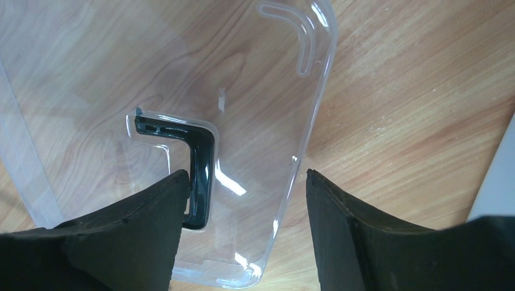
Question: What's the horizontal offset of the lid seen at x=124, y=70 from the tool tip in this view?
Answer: Around 2.5 inches left.

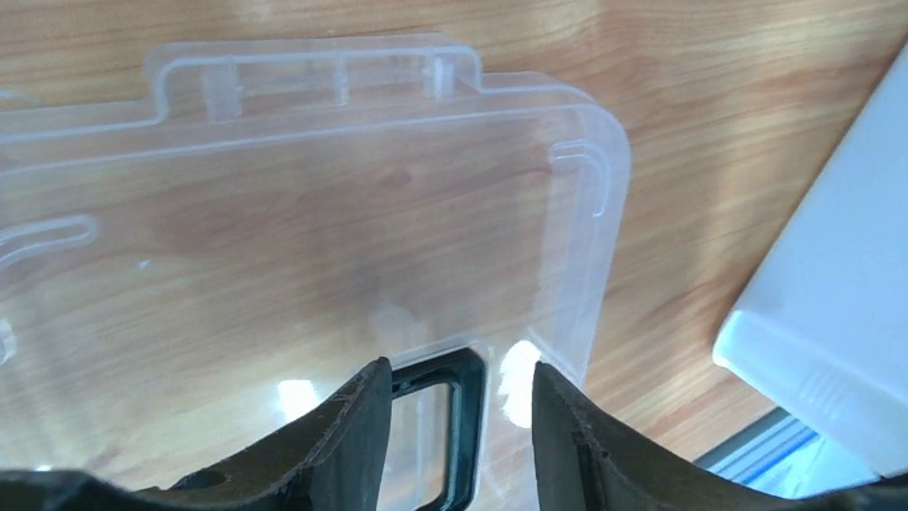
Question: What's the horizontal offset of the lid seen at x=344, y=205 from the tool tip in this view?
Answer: Around 1.2 inches left.

